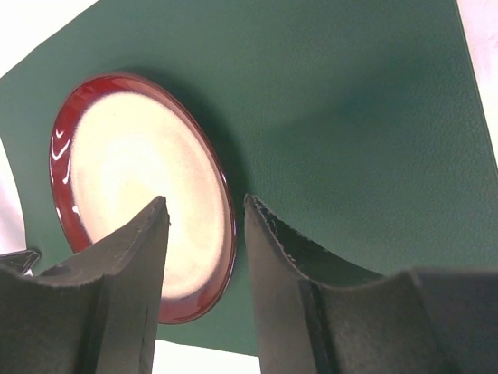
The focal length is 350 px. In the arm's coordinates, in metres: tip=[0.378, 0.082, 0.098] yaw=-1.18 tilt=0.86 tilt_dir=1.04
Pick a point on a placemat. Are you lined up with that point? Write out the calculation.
Placemat: pixel (315, 57)
Going straight down, the gripper lands at: (288, 163)
Error right in the picture ~ 0.014 m
Error up in the picture ~ 0.062 m
Picture right, in the arm's axes = (cos(yaw), sin(yaw)) = (cos(-1.18), sin(-1.18)) = (0.381, -0.925)
Picture up, in the arm's axes = (-sin(yaw), cos(yaw)) = (0.925, 0.381)
Move = error right * picture right + error up * picture up = 0.014 * (0.381, -0.925) + 0.062 * (0.925, 0.381) = (0.063, 0.011) m
Goal = tip + move = (0.378, 0.082) + (0.063, 0.011) = (0.441, 0.093) m
Length of the move = sqrt(0.063**2 + 0.011**2) = 0.064 m
Lined up (within 0.02 m)? 0.064 >= 0.02, so no
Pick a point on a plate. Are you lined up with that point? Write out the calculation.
Plate: pixel (127, 147)
Going straight down, the gripper lands at: (288, 163)
Error right in the picture ~ -0.132 m
Error up in the picture ~ -0.002 m
Picture right, in the arm's axes = (cos(yaw), sin(yaw)) = (cos(-1.18), sin(-1.18)) = (0.381, -0.925)
Picture up, in the arm's axes = (-sin(yaw), cos(yaw)) = (0.925, 0.381)
Move = error right * picture right + error up * picture up = -0.132 * (0.381, -0.925) + (-0.002) * (0.925, 0.381) = (-0.052, 0.121) m
Goal = tip + move = (0.378, 0.082) + (-0.052, 0.121) = (0.326, 0.203) m
Length of the move = sqrt((-0.052)**2 + 0.121**2) = 0.132 m
Lined up (within 0.02 m)? 0.132 >= 0.02, so no
